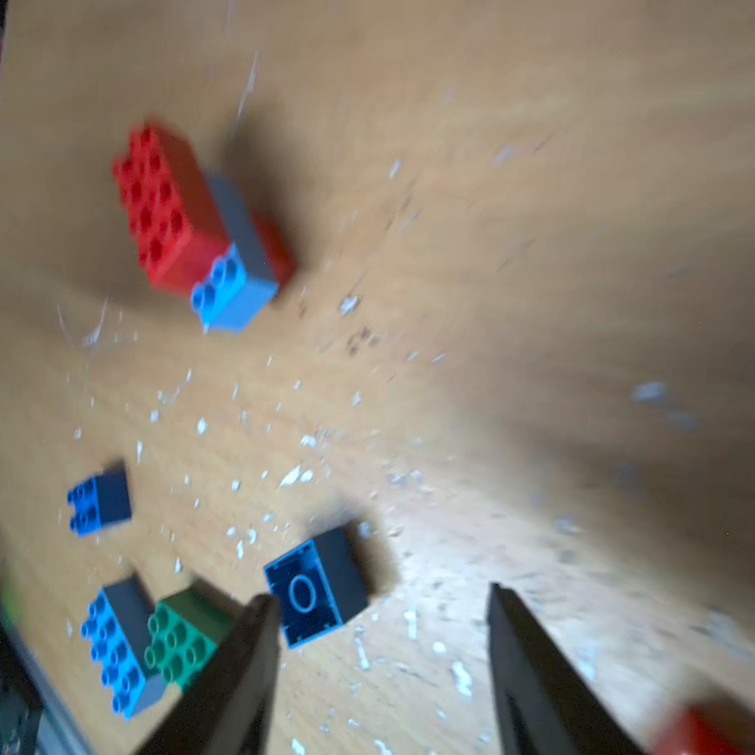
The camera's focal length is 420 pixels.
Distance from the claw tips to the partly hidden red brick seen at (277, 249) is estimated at 16 cm.
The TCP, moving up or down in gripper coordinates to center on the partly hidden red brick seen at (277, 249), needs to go 5 cm up.
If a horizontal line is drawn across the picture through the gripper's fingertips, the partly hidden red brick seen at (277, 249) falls above it.
